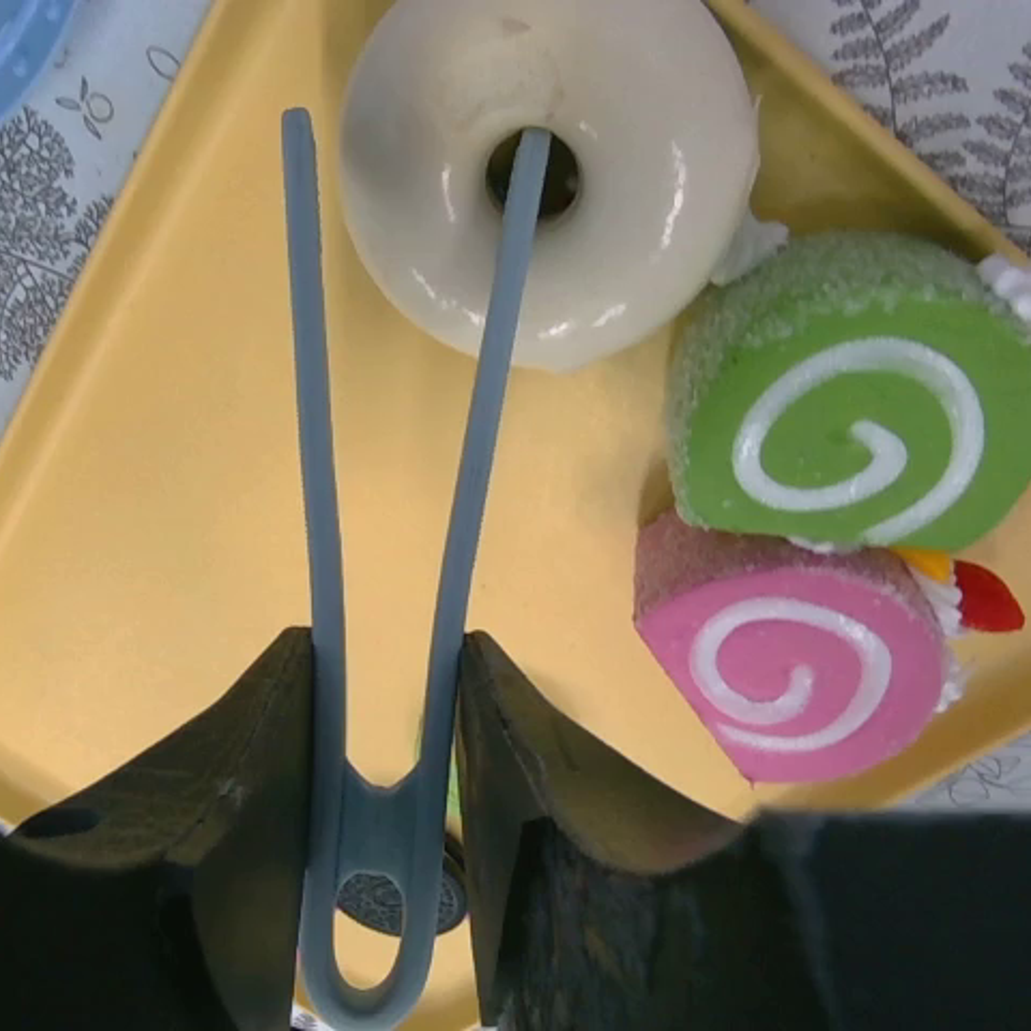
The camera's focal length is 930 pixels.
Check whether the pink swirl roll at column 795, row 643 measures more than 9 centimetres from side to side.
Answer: No
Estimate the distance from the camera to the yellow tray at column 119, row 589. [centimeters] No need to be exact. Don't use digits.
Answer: Twenty-six centimetres
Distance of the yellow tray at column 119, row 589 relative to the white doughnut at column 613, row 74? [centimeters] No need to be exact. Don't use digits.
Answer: Eighteen centimetres
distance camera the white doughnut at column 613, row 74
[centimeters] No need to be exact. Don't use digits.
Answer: Fourteen centimetres
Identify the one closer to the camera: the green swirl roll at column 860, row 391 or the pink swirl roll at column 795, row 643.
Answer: The green swirl roll
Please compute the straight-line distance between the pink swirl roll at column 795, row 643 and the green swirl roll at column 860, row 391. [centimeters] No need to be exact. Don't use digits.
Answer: Five centimetres
